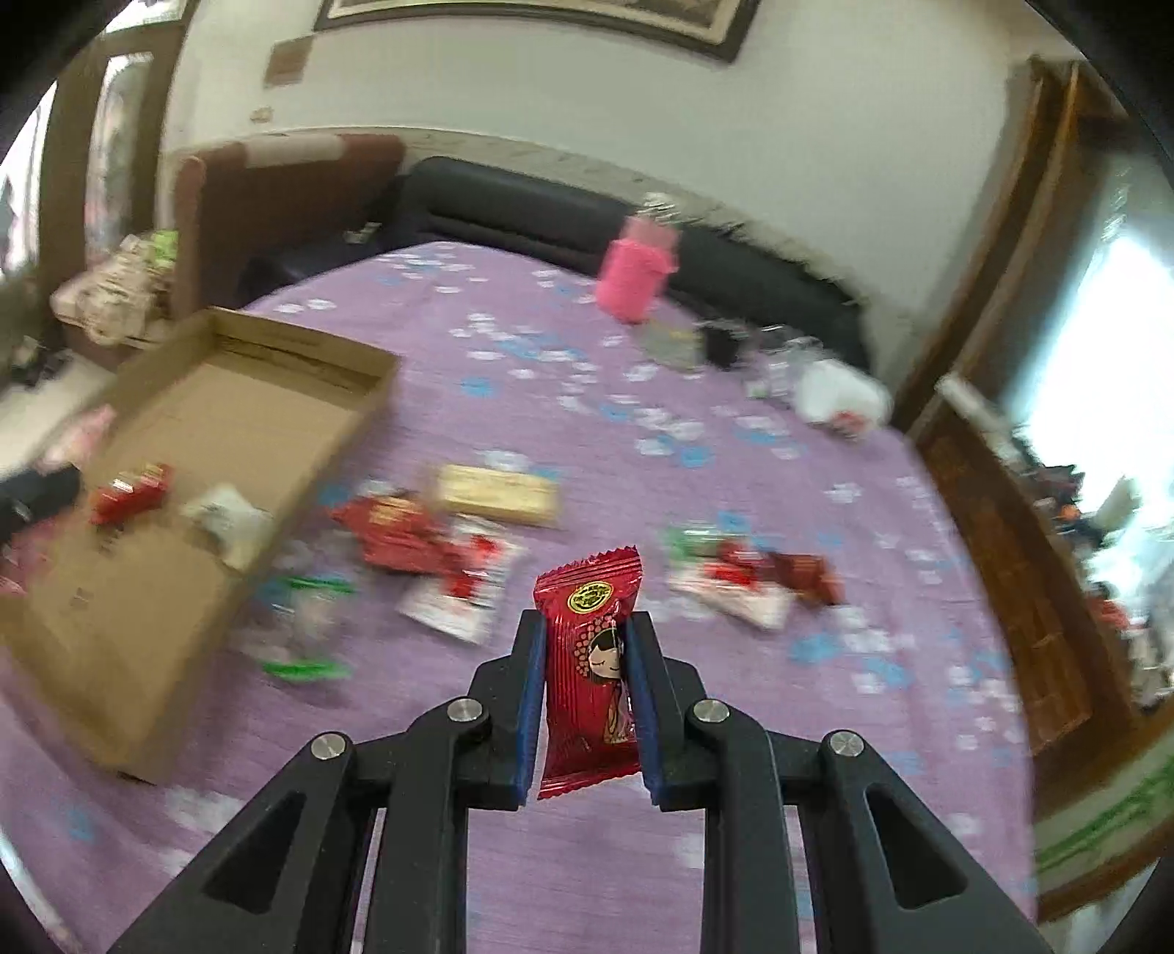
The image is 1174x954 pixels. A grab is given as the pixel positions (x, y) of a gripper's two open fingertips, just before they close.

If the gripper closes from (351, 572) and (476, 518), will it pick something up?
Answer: Yes

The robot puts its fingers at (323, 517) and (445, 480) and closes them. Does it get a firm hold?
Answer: No

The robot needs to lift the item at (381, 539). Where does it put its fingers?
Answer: [[412, 606], [437, 511]]

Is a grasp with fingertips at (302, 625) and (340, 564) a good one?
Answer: Yes

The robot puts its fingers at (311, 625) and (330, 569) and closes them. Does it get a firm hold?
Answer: Yes

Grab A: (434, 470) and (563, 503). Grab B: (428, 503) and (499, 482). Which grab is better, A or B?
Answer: A

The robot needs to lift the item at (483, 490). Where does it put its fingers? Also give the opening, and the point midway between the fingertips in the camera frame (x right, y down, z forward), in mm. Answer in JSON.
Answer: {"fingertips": [[495, 530], [497, 467]], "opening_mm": 56, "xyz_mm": [-52, -6, 277]}

